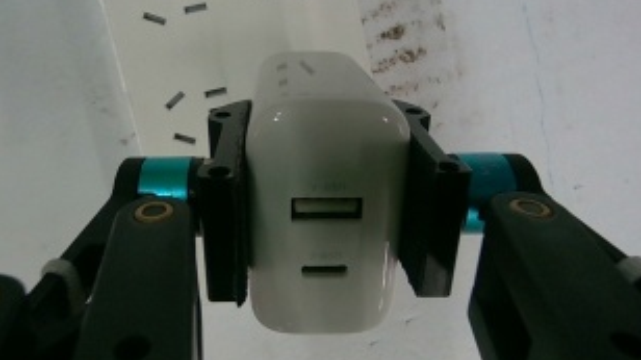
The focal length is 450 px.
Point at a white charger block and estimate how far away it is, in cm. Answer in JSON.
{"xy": [327, 140], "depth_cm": 8.6}
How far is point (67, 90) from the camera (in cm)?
17.9
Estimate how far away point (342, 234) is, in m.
0.091
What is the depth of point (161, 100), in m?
0.156
